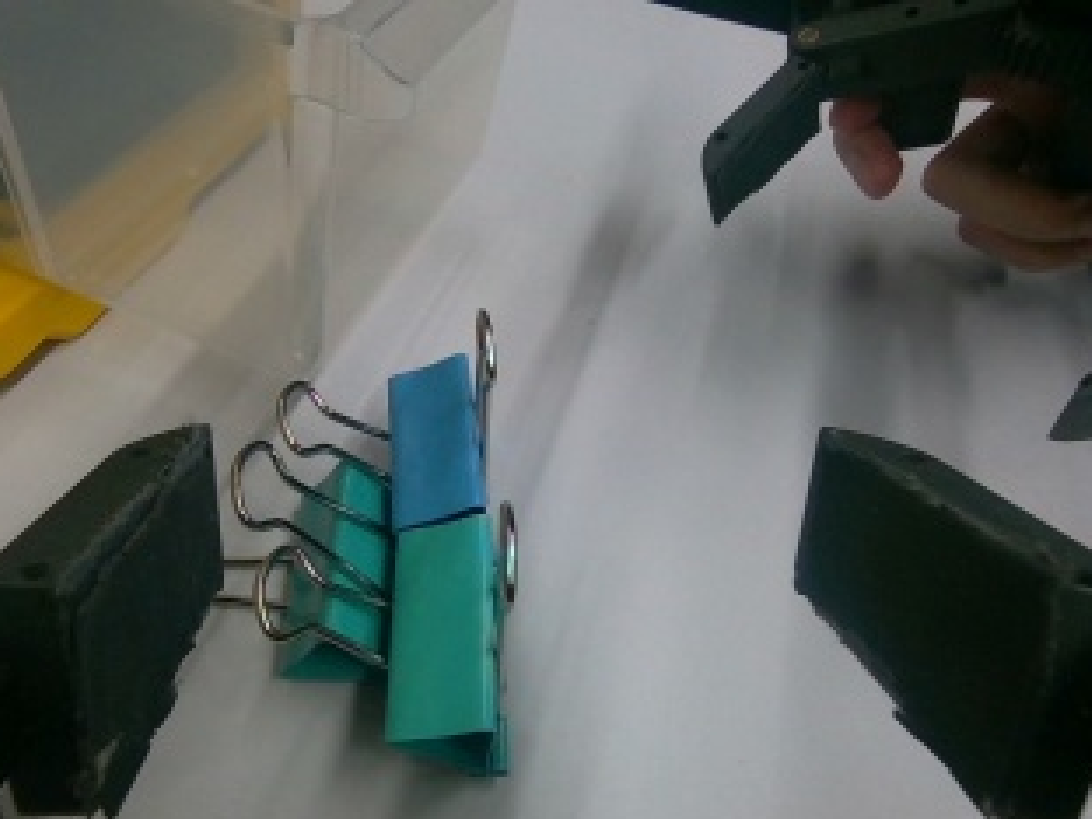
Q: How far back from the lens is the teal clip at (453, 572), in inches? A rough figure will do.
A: 6 in
